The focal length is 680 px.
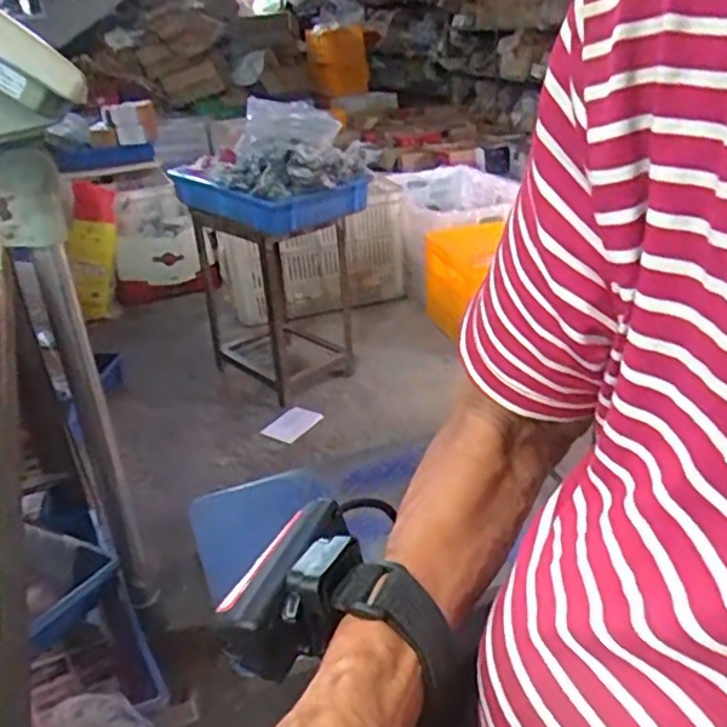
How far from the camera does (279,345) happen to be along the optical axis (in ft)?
5.528

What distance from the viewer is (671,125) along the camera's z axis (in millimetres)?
196

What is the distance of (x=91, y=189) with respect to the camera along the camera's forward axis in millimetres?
2299

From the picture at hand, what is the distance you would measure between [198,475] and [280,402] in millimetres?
298

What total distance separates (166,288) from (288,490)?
4.361ft

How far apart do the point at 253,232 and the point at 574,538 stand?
1223 millimetres

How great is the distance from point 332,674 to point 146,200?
244.2cm

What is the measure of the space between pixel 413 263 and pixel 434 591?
1.865 meters

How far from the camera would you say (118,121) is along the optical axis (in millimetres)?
2636

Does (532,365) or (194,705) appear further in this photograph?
(194,705)

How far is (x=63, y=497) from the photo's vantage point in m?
1.085

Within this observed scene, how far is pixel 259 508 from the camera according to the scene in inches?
45.50

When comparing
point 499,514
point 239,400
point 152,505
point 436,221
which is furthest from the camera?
point 436,221

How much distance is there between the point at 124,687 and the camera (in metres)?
0.911

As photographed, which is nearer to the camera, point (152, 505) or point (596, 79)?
point (596, 79)

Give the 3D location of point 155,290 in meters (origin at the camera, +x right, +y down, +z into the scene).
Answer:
(-0.702, -0.247, 2.287)

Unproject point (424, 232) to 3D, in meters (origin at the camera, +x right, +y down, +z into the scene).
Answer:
(0.179, -0.385, 1.986)

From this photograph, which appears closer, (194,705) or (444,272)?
(194,705)

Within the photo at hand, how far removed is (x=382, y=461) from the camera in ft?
4.131

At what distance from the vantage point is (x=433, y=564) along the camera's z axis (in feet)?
0.904

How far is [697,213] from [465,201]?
2.309m

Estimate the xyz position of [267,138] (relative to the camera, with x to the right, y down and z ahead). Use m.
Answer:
(-0.199, -0.465, 1.401)

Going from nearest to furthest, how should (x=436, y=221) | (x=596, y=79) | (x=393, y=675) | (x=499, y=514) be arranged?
(x=596, y=79) → (x=393, y=675) → (x=499, y=514) → (x=436, y=221)
